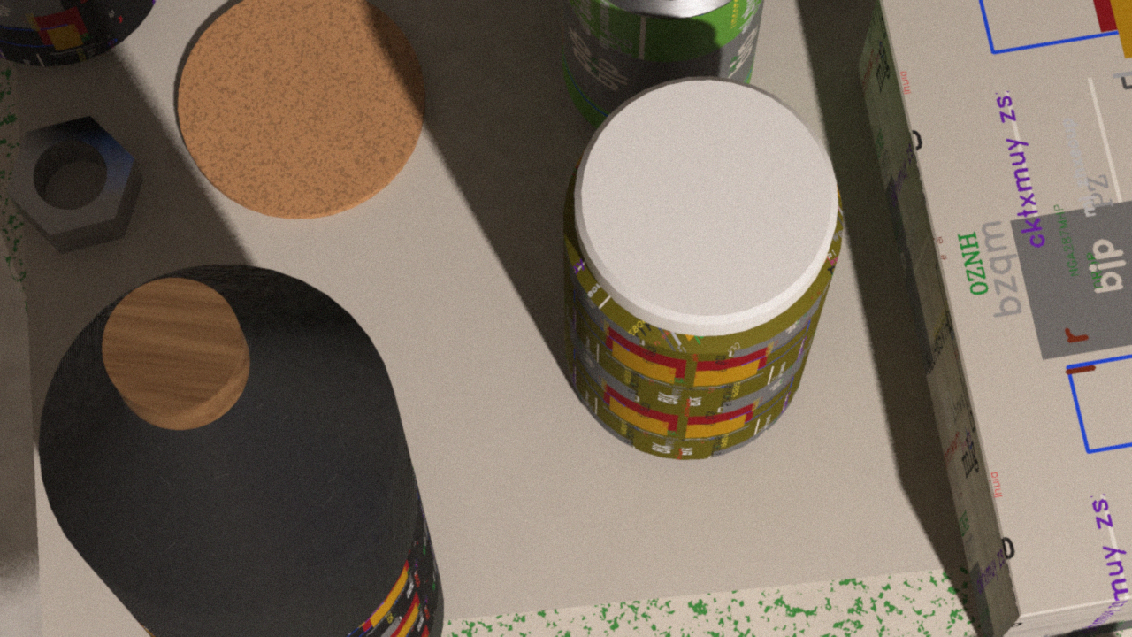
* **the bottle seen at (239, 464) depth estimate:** 59cm
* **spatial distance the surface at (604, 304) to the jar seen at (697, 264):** 3cm
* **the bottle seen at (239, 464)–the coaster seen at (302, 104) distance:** 33cm
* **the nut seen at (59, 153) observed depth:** 90cm
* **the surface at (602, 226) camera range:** 74cm
